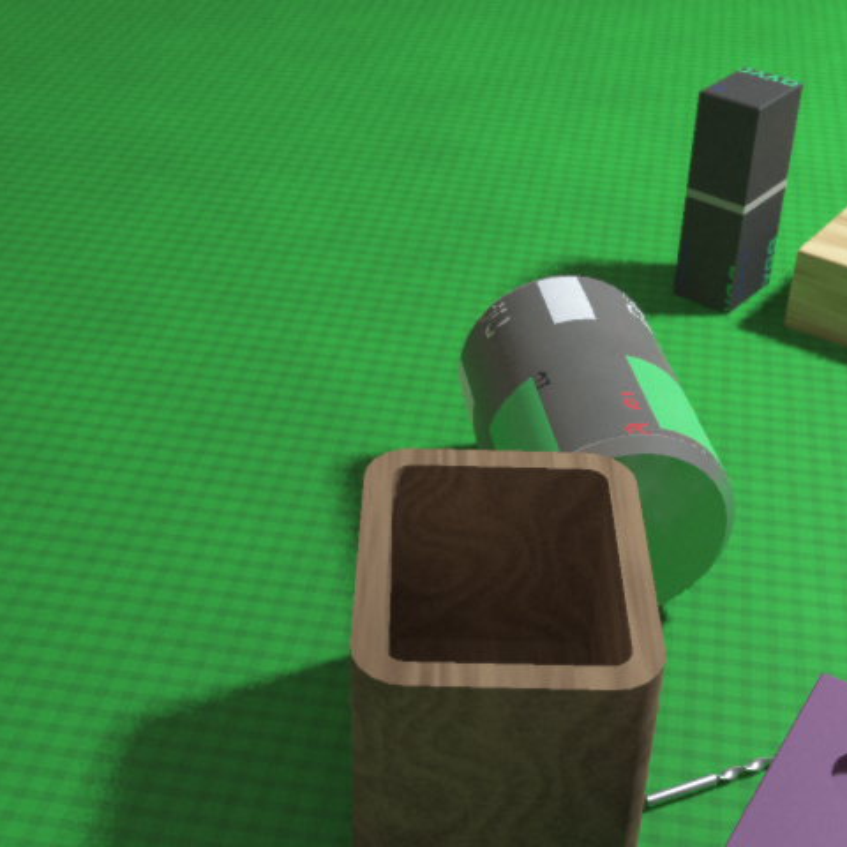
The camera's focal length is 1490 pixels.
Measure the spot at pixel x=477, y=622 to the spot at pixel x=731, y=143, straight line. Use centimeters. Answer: Roughly 26.3 centimetres
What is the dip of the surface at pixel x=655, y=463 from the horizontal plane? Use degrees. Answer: Roughly 89 degrees
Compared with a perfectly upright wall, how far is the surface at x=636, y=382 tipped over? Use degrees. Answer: Roughly 76 degrees
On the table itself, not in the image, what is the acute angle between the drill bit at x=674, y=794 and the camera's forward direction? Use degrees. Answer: Roughly 67 degrees
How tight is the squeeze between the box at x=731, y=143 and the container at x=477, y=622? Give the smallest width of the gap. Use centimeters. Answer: Roughly 23.3 centimetres
